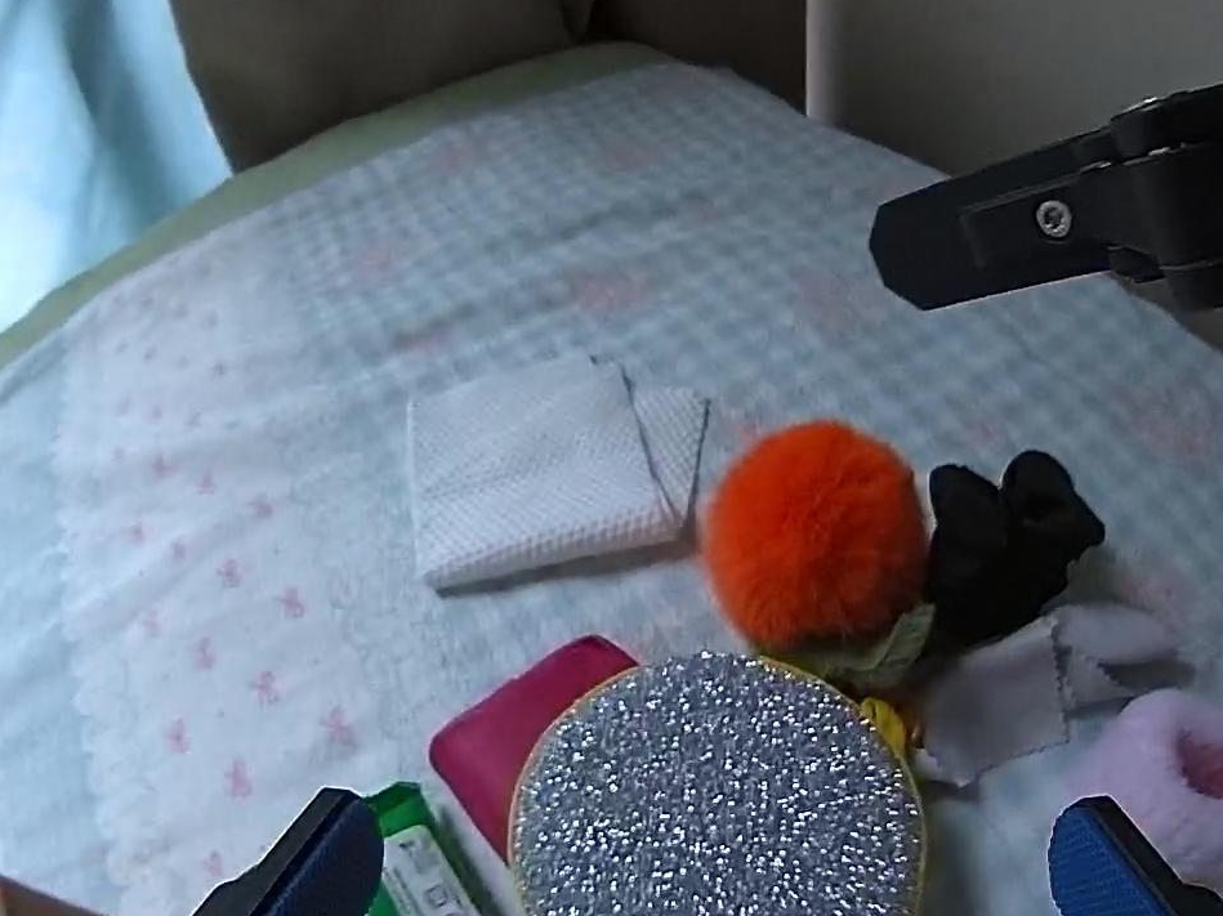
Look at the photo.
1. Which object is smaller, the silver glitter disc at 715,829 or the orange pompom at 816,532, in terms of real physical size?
The orange pompom.
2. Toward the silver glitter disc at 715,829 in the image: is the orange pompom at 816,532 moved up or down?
Down.
